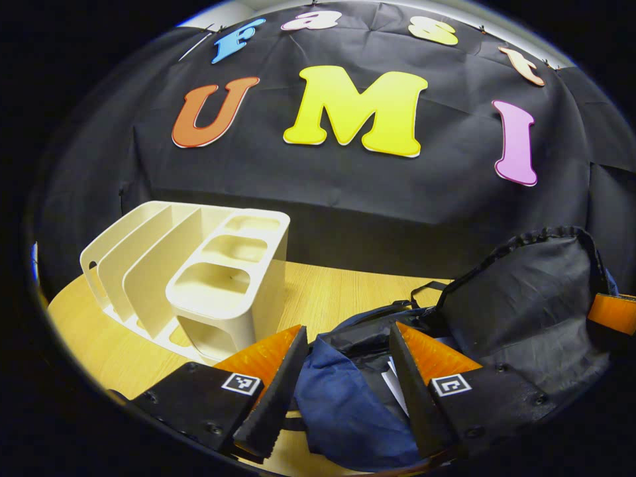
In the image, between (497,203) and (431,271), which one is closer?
(497,203)

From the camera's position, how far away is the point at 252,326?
0.573ft

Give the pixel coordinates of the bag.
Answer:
(527,311)

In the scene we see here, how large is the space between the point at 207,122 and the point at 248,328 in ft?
2.130

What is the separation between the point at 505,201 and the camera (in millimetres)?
366

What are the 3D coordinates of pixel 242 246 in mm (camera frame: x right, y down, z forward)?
(-104, 12, 276)

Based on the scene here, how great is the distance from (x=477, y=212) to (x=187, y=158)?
2.758ft

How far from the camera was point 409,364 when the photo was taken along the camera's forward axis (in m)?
0.081

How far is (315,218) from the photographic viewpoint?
0.509 meters

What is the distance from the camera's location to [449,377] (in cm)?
5.6

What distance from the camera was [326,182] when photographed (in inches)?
19.11

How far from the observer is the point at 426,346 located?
3.78 inches

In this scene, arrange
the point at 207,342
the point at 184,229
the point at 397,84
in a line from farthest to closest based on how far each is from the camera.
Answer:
1. the point at 397,84
2. the point at 184,229
3. the point at 207,342

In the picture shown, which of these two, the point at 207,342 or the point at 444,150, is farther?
the point at 444,150

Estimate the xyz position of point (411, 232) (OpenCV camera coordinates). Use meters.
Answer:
(0.227, -0.016, 0.478)

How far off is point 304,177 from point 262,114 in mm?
249

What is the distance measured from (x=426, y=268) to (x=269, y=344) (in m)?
0.511

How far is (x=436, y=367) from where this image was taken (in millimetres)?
72
